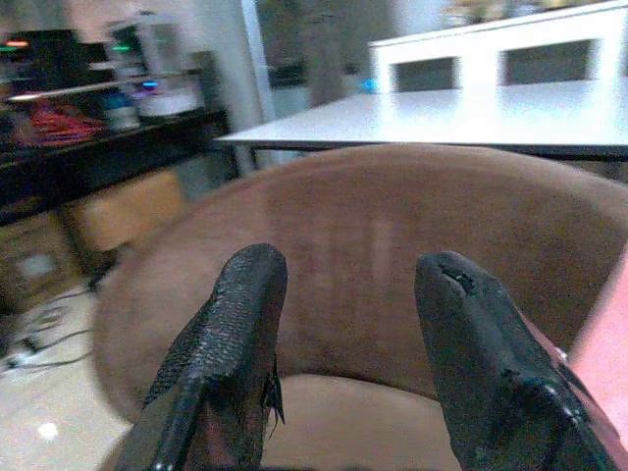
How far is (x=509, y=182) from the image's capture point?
1.790 feet

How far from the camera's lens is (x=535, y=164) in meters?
0.558

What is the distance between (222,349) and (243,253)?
32mm

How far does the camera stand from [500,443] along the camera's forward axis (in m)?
0.063

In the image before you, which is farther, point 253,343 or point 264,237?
point 264,237

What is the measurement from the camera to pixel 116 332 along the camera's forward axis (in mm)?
600

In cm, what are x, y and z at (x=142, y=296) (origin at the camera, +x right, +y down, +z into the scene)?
(-26.7, 9.6, 61.9)

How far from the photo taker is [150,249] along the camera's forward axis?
25.95 inches

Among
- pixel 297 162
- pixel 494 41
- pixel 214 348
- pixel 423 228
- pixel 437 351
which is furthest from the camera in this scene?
pixel 494 41

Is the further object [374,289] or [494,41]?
[494,41]

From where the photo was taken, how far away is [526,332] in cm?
6.6

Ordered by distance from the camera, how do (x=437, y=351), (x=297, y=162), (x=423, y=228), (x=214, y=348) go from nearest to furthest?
1. (x=214, y=348)
2. (x=437, y=351)
3. (x=423, y=228)
4. (x=297, y=162)

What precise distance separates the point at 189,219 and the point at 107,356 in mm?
247

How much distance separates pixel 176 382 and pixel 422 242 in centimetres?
56.3

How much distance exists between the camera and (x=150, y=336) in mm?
613

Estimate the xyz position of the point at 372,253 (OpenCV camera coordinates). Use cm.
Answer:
(8.8, 3.0, 62.7)

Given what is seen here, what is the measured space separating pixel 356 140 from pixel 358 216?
0.753 ft

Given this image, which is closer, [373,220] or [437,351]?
[437,351]

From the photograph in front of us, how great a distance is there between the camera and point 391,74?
138.1cm

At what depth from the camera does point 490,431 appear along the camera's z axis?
65 mm

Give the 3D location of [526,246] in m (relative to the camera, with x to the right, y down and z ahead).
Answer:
(0.265, 0.015, 0.504)

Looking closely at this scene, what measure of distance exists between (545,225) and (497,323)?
0.499 m
